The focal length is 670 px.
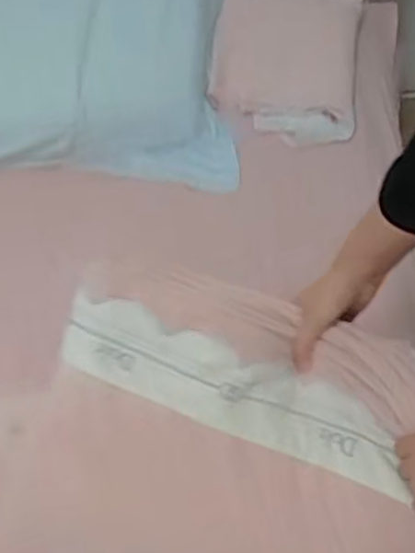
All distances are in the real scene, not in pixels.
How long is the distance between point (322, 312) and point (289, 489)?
176 millimetres

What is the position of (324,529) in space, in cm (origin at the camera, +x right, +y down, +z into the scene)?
(11.3, 24.6, 62.8)

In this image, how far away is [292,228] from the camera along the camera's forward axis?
1106 mm

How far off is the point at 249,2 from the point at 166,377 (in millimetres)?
865

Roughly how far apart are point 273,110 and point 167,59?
0.242m

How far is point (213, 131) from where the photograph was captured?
1.096 meters

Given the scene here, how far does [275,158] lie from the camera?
3.536 ft

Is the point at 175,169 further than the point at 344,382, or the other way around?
the point at 175,169

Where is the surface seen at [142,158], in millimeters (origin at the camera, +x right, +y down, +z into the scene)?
(-104, -183, 1075)

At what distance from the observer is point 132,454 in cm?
62.3

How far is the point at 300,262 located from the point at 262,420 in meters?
0.540

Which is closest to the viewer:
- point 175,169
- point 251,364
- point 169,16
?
point 251,364

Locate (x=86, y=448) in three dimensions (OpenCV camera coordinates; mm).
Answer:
(-114, 164, 617)

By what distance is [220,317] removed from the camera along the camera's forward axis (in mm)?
624

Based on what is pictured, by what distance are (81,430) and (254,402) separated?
165 mm

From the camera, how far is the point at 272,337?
627mm

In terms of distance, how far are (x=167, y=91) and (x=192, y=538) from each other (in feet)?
2.764

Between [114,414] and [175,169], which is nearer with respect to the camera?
[114,414]

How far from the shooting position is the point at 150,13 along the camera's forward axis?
3.904 ft

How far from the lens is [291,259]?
3.641ft

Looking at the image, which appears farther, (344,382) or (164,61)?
(164,61)

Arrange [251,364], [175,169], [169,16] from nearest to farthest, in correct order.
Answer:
1. [251,364]
2. [175,169]
3. [169,16]

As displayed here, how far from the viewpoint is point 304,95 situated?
113.3 cm
